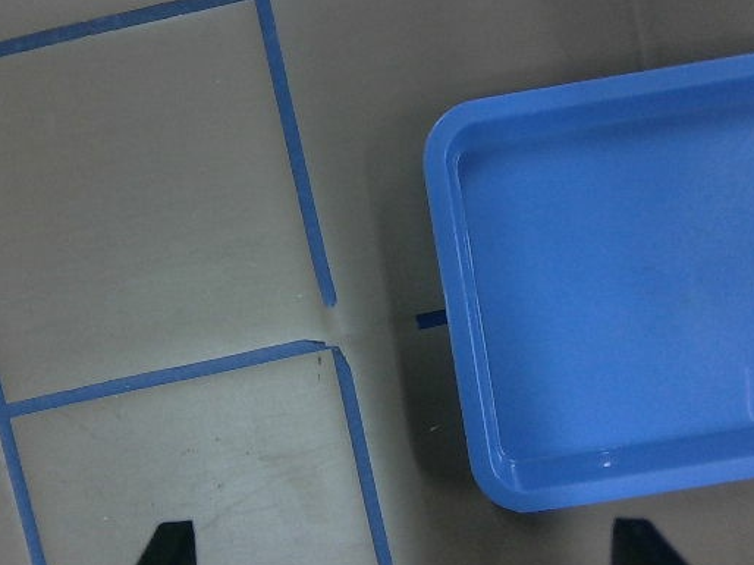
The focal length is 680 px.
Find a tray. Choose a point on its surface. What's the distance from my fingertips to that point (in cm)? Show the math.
Where the fingertips would meet: pixel (407, 526), depth: about 16.0 cm
Tray: pixel (625, 222), depth: about 45.7 cm
Ahead = object depth - fingertip depth = 45.7 - 16.0 = 29.7 cm
Right of the fingertips: about 16.9 cm
Down from the fingertips: about -9.7 cm
Total distance = sqrt(ahead^2 + right^2 + down^2) = sqrt(29.7^2 + 16.9^2 + (-9.7)^2) = 35.5 cm
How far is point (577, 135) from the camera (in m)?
0.45
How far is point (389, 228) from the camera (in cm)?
46.2
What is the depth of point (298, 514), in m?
0.48
